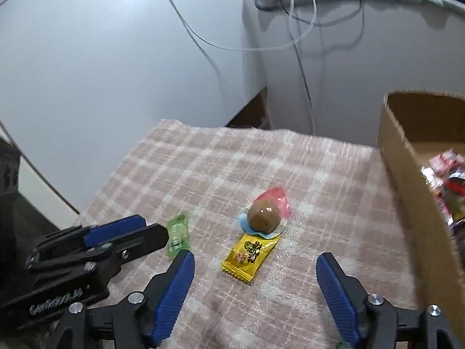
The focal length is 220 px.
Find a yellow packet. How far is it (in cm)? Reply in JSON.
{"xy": [247, 255], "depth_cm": 16.0}
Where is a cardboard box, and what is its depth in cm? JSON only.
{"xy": [421, 126], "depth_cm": 17.6}
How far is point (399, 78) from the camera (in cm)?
39.9
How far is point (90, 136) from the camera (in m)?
0.264
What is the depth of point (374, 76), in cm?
43.9
